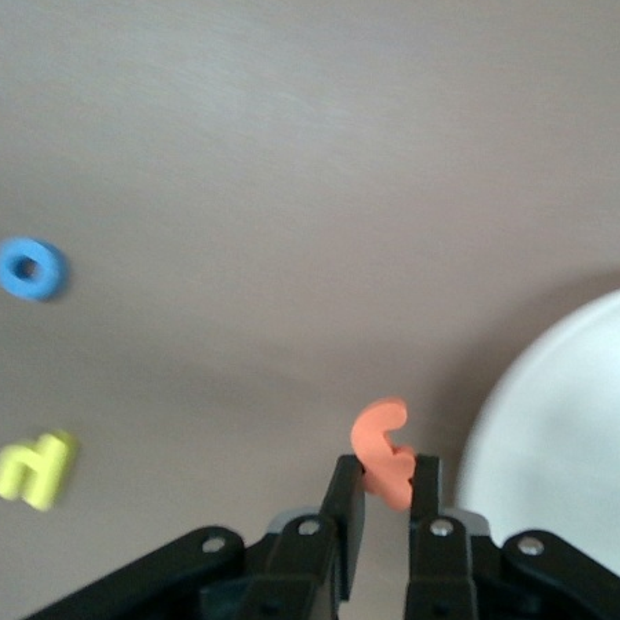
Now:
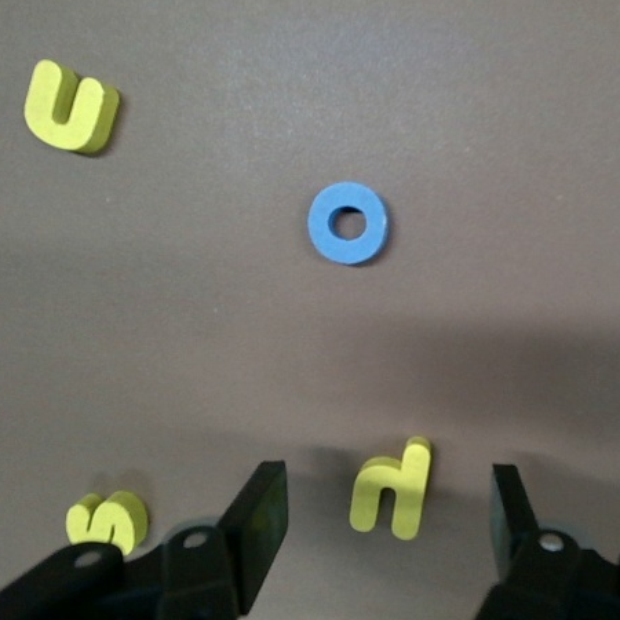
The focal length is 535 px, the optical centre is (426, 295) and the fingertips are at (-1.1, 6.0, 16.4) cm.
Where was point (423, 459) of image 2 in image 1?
[56, 448]
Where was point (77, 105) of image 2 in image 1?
out of view
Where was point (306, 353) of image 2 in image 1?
out of view
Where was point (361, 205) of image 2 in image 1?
[37, 258]
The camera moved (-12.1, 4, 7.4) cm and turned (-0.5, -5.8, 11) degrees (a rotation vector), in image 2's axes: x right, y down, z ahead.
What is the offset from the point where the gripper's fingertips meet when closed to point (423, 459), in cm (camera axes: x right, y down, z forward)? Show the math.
In image 1: (56, 448)
Lens distortion: small
With the camera's turn undone = (56, 448) rotated by (0.5, 5.8, -11) degrees = (164, 493)
Disparity in x = 164 − 423 = -259 px
Pixels from centre = 164 − 426 = -262 px
Depth = (focal length × move right − pixels from centre × move ahead) / disparity = (535 × (-12.1) − (-262) × 7.4) / (-259) = (-6473.5 − (-1938.8)) / (-259) = -4534.7 / (-259) = 17.5 cm
Right of the camera = (x − centre x) × depth / focal length = (423 − 426) × 17.5 / 535 = -0.1 cm
Down from the camera = (y − centre y) × depth / focal length = (459 − 295) × 17.5 / 535 = 5.4 cm
From the fingertips = (right, down, depth) − fingertips = (-0.1, 5.4, 17.5) − (-1.1, 6.0, 16.4) = (1.0, -0.6, 1.1) cm
Between the fingers? maybe
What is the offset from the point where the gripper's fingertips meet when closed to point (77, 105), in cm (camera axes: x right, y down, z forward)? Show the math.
In image 1: out of view, so can't triangulate
Depth by eye ≈ 16.4 cm
Right of the camera = (x − centre x) × depth / focal length = (77 − 426) × 16.4 / 535 = -10.7 cm
Down from the camera = (y − centre y) × depth / focal length = (105 − 295) × 16.4 / 535 = -5.8 cm
From the fingertips = (right, down, depth) − fingertips = (-10.7, -5.8, 16.4) − (-1.1, 6.0, 16.4) = (-9.6, -11.8, 0.0) cm
Between the fingers? no
